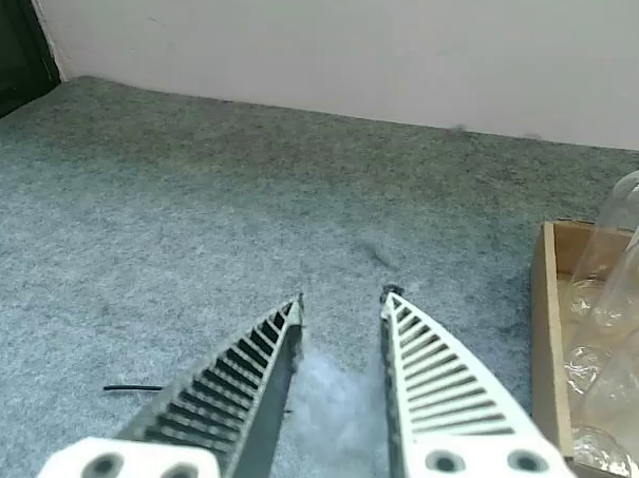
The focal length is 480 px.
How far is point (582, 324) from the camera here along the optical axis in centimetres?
28.4

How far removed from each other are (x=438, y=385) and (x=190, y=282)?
0.819 feet

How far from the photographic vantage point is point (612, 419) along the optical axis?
0.794ft

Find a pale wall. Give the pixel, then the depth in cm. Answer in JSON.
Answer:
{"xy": [349, 40], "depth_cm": 42.8}

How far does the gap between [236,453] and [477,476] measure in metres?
0.04

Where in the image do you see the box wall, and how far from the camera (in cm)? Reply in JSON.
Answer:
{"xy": [544, 327], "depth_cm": 25.0}

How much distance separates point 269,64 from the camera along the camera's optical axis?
46.6 centimetres

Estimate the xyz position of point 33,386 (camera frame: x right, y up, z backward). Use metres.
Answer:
(-0.159, -0.082, -0.265)

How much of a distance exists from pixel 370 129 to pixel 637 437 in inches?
12.55

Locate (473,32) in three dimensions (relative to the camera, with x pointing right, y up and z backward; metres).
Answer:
(0.126, 0.169, -0.394)

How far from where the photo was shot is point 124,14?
477 mm

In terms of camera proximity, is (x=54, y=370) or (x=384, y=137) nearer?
(x=54, y=370)

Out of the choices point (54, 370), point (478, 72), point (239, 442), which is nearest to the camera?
point (239, 442)

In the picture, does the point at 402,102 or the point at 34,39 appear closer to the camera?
the point at 402,102

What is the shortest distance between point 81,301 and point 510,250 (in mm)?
289

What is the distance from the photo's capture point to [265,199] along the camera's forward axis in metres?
0.38

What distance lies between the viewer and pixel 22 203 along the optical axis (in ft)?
1.26

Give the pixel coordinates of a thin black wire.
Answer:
(133,387)

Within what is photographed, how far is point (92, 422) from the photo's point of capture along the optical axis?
9.80 inches

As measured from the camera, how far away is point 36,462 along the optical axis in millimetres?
234
